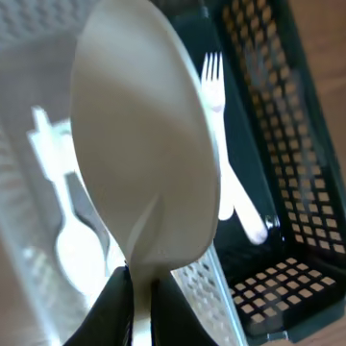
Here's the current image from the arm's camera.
Is point 251,284 in excess of 0.19 m from the lens? Return a boolean. True
is the camera less than 0.17 m away from point 267,91
Return a boolean. False
is point 64,143 closer than 0.2 m to the camera
Return a boolean. False
What is the Euclidean distance between point 103,312 and point 251,284, in m? 0.272 m.
Which lies at a shorter distance from the camera: point 284,19 or point 103,312? Point 103,312.
